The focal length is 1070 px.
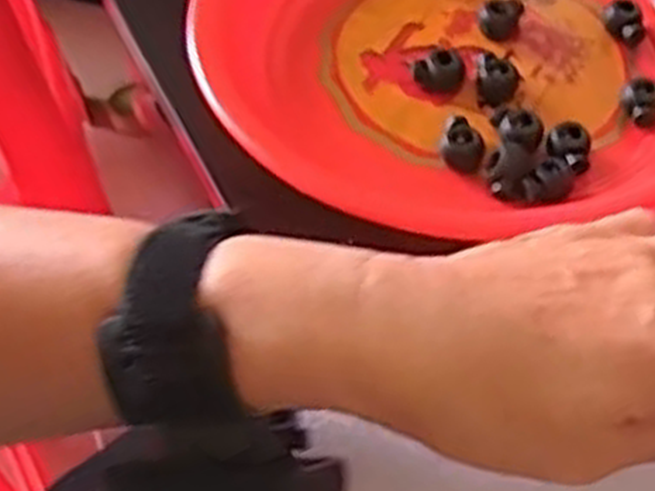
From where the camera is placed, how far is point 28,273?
0.308 meters

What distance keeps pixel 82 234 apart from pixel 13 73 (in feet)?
2.551

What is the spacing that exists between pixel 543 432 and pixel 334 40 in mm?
246

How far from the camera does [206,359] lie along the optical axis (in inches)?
11.55

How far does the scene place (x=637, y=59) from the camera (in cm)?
47.5

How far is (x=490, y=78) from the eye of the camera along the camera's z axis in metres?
0.453

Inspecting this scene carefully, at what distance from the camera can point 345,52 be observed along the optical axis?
1.559 ft

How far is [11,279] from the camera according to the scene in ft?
1.010

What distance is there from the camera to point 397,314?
0.945 ft

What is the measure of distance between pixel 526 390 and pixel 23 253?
0.144 metres

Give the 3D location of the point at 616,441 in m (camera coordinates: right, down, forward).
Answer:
(0.081, 0.055, 0.291)

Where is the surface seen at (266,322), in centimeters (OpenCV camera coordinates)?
(-1.6, 2.1, 28.9)

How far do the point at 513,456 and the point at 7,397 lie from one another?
14.8cm

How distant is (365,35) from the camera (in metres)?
0.482

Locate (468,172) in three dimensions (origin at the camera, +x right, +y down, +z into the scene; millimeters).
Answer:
(56, -29, 428)

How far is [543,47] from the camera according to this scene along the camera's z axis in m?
0.468
